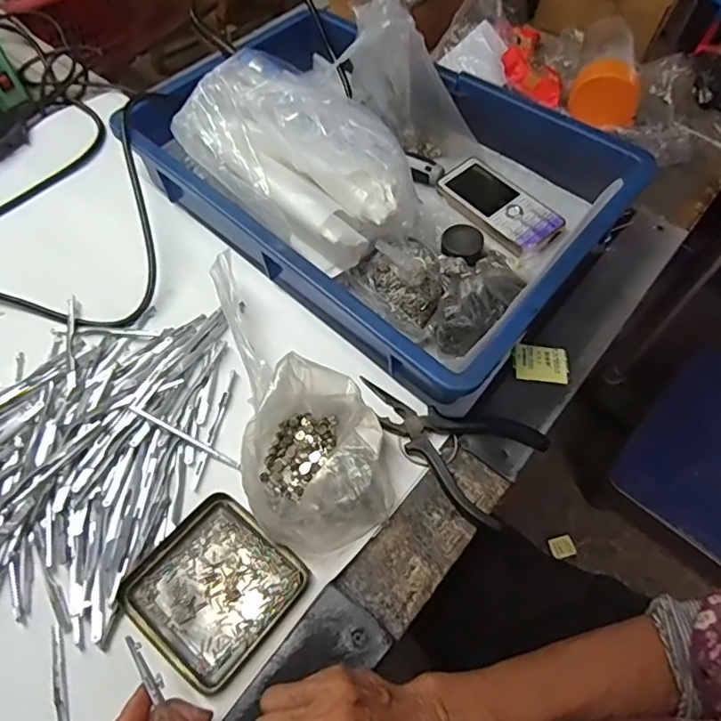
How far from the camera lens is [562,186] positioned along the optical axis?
0.54m

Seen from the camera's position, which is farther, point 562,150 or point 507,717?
point 562,150

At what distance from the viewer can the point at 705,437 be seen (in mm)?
1065

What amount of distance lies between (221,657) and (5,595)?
0.15 m

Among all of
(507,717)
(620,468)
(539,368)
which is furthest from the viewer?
(620,468)

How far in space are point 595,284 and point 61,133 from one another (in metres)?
0.61

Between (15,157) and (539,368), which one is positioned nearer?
(539,368)

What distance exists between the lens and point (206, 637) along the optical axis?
357mm

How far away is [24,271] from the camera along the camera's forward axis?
51.3cm

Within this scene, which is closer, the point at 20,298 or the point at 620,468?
the point at 20,298

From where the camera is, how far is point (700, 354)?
111.6 centimetres

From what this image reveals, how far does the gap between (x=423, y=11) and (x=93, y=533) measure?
693 mm

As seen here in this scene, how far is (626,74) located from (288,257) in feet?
1.46

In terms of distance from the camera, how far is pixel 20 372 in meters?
0.46

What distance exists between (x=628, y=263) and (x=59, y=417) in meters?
0.53

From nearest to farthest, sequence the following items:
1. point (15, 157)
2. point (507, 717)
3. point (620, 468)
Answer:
1. point (507, 717)
2. point (15, 157)
3. point (620, 468)

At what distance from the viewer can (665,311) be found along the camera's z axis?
1103 mm

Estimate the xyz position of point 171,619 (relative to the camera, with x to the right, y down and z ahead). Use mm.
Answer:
(-125, 172, 362)

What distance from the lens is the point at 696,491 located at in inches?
39.89

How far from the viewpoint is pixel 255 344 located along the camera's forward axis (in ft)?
1.61

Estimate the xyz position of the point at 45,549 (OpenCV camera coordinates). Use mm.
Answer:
(-221, 133, 384)

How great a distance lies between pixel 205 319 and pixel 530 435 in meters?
0.30

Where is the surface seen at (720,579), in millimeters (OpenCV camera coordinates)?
(656, 400, 994)
